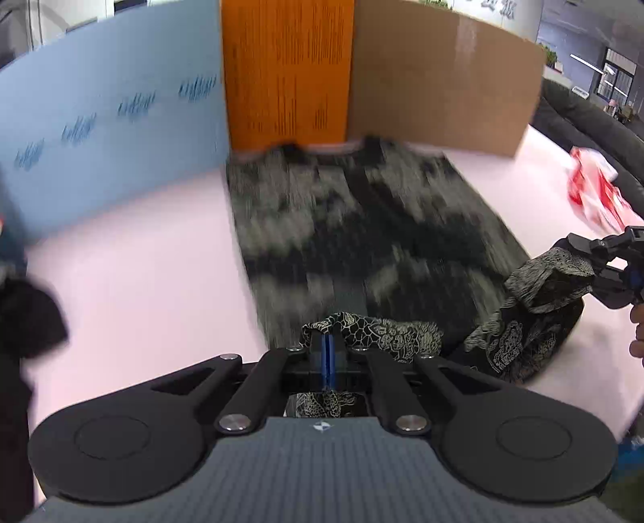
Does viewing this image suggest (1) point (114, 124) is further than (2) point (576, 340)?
Yes

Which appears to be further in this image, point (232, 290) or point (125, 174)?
point (125, 174)

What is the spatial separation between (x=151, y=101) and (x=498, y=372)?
480 millimetres

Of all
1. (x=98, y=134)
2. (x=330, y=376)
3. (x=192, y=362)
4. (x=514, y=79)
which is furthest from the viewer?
(x=514, y=79)

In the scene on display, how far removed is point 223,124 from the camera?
1.276 ft

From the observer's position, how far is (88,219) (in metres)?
0.321

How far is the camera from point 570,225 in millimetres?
365

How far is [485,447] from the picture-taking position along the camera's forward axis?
0.161 feet

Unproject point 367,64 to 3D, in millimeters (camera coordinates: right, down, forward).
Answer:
(68, -319, 398)

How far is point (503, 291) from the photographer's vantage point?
0.883 feet

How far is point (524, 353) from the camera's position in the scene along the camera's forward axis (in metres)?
0.200

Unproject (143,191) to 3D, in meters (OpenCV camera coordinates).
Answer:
(-0.255, -0.105, 0.362)

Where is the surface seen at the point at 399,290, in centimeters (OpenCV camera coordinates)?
(6.8, 2.2, 26.8)

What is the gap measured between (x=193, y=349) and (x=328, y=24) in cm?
44.3

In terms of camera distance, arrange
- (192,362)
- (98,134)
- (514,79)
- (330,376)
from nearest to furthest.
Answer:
(330,376) → (192,362) → (98,134) → (514,79)

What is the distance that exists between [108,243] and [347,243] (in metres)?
0.282

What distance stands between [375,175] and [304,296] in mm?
223

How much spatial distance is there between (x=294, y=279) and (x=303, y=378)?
181 mm

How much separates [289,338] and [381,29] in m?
0.448

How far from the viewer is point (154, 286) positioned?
0.840 ft

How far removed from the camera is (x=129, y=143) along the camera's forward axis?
0.325 metres

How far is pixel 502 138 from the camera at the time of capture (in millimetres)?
483

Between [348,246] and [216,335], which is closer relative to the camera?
[216,335]
